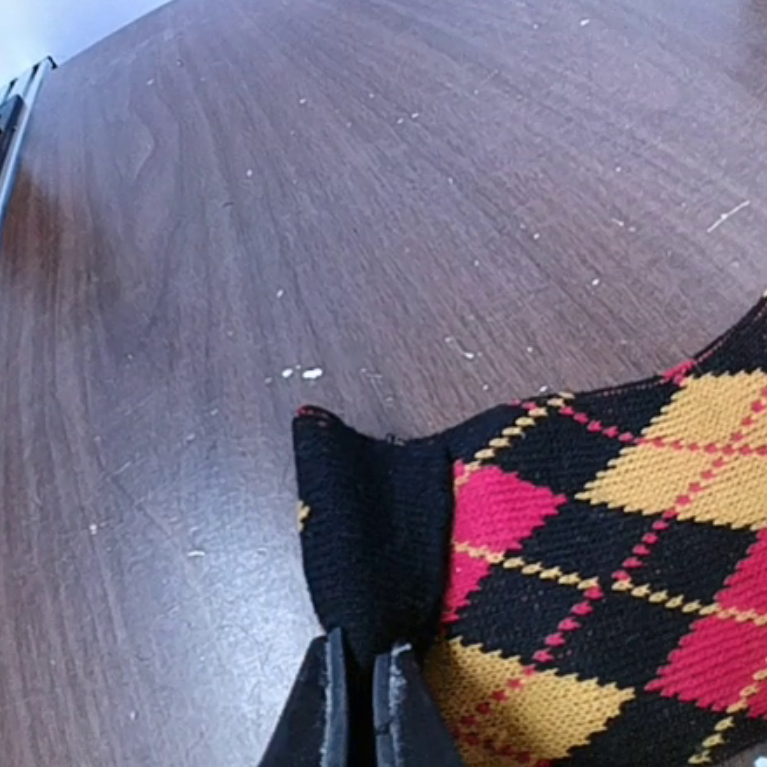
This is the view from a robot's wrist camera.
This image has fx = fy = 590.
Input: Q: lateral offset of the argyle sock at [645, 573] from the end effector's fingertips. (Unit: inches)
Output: right: 1.9 in
